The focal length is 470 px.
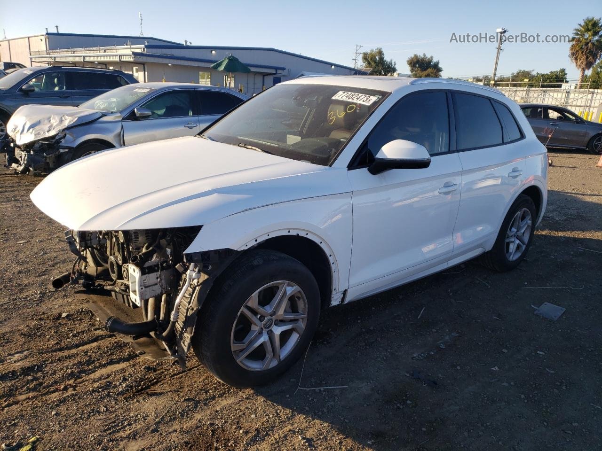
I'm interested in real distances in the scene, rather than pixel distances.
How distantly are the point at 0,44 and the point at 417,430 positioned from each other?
71950 millimetres

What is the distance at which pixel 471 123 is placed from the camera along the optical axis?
4.27 metres

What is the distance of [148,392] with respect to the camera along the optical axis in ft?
9.53

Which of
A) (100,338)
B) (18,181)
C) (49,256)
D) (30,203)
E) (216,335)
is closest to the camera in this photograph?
(216,335)

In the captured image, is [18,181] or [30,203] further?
[18,181]

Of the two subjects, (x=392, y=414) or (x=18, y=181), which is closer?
(x=392, y=414)

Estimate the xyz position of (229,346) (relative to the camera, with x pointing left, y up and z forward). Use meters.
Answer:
(0.41, -0.69, 2.66)

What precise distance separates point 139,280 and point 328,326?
1.78m

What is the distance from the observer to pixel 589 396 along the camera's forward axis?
124 inches

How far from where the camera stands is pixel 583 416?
2.95 m

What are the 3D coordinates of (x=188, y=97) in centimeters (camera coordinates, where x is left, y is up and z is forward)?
(196, 223, 816)

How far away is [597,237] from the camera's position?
6707 millimetres

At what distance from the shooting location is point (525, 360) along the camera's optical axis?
11.6 ft

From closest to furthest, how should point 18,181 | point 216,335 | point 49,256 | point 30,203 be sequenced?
point 216,335 → point 49,256 → point 30,203 → point 18,181

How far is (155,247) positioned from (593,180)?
1171 centimetres

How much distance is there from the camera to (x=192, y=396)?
289cm

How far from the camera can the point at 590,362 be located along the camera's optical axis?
11.7 feet

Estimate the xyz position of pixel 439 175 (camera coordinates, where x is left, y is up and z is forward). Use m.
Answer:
(-1.10, 0.39, 3.72)

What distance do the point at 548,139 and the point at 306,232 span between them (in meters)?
14.6

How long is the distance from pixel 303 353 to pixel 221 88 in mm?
6509

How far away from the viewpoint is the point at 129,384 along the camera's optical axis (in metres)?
2.97

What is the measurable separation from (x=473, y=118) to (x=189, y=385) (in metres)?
3.34

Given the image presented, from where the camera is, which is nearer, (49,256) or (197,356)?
(197,356)
